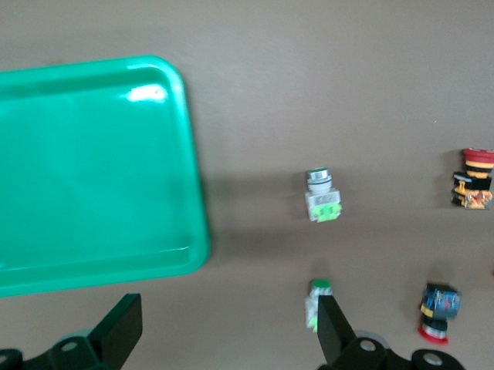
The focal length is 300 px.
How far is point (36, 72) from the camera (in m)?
0.331
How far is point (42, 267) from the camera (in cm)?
40.1
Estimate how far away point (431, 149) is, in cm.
38.7
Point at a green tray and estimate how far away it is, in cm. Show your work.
Location: (102, 204)
Endpoints: (80, 63), (106, 283)
Apparent span = sqrt((106 - 80)^2 + (283 - 63)^2) = 222 px
True span ≈ 26.6 cm
Distance = focal length * true span / apparent span = 300 * 26.6 / 222 = 35.9 cm
